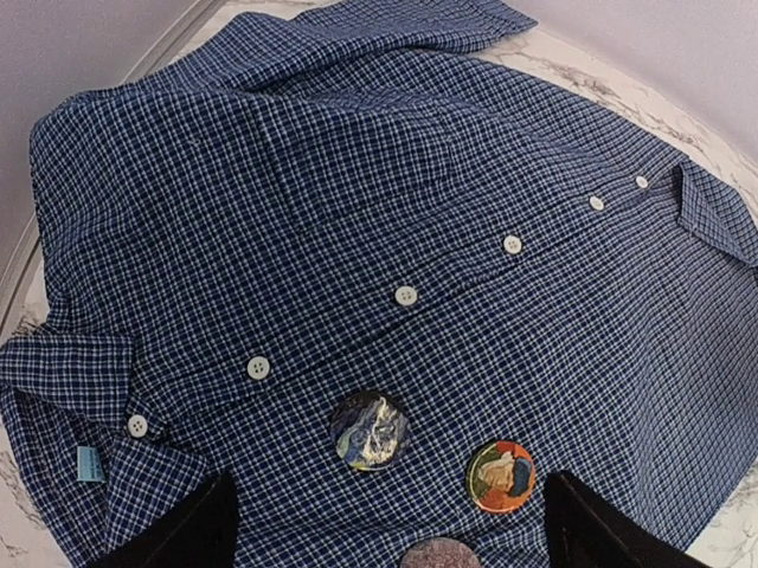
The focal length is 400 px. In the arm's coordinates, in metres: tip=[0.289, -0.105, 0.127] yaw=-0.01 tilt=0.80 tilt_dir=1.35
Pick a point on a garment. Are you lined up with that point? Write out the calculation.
Garment: pixel (243, 201)
Going straight down, the gripper lands at: (348, 464)
Gap right in the image: about -0.066 m
Gap up in the image: about 0.147 m
Image right, in the arm's axes = (cos(yaw), sin(yaw)) = (cos(-0.01), sin(-0.01)) = (1.000, -0.010)
Image up, in the arm's axes = (-sin(yaw), cos(yaw)) = (0.010, 1.000)
Move = gap right * image right + gap up * image up = -0.066 * (1.000, -0.010) + 0.147 * (0.010, 1.000) = (-0.065, 0.148) m
Goal = tip + move = (0.289, -0.105) + (-0.065, 0.148) = (0.224, 0.043) m
Distance to move = sqrt((-0.065)^2 + 0.148^2) = 0.162 m
Lined up (within 0.02 m)? 0.162 >= 0.02, so no
